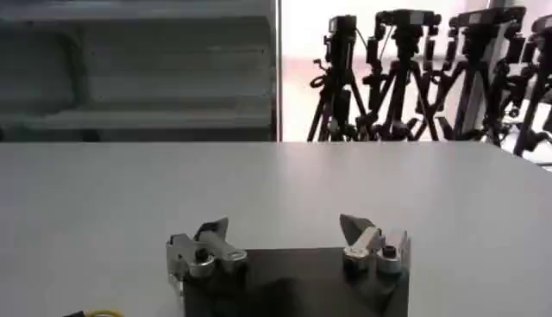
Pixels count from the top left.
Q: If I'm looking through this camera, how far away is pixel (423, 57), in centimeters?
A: The depth is 115.6 cm.
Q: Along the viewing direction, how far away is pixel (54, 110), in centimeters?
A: It's about 117.9 cm away.
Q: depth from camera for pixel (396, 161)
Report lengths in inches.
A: Close to 17.9 in.
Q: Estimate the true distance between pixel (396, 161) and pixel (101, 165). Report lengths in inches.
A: Somewhere around 18.6 in.
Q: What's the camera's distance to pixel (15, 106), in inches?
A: 40.2 in or so.
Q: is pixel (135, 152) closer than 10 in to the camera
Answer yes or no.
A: no
